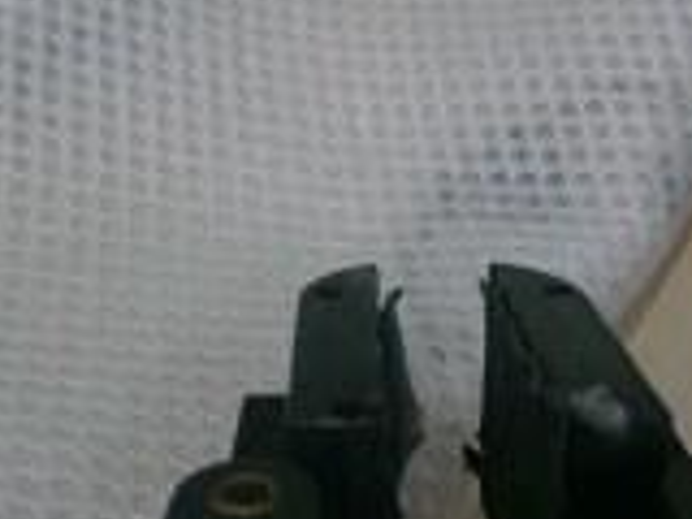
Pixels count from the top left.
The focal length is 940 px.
**Question:** Would you say the point at <36, 227> sits under 20 cm away from the camera?
**Answer:** yes

**Question:** Work out how far the point at <10, 192> is from the camera's viewpoint. [centimeters] Round it. Just the number.
**Answer:** 14

**Question:** Camera distance of the point at <2, 447> in centimeters? Round it. Just the number.
**Answer:** 11

**Question:** The point at <681, 235> and the point at <88, 296>: which of them is farther from the lens?
**Answer:** point at <681, 235>

